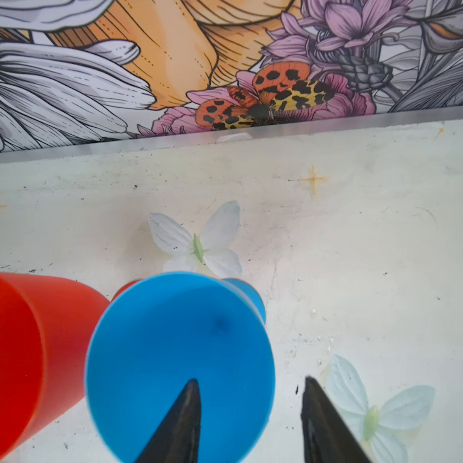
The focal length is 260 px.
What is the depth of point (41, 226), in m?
0.298
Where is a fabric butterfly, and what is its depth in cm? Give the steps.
Pixel: (283, 90)
Opposite edges: (200, 125), (307, 79)
Size in the image = sqrt((307 - 200)**2 + (125 - 79)**2) = 116 px
True size ~ 12.7 cm
Distance from the camera = focal length * true size / size in the image = 260 * 12.7 / 116 = 28.5 cm
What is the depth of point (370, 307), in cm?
26.7
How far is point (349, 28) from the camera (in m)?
0.202
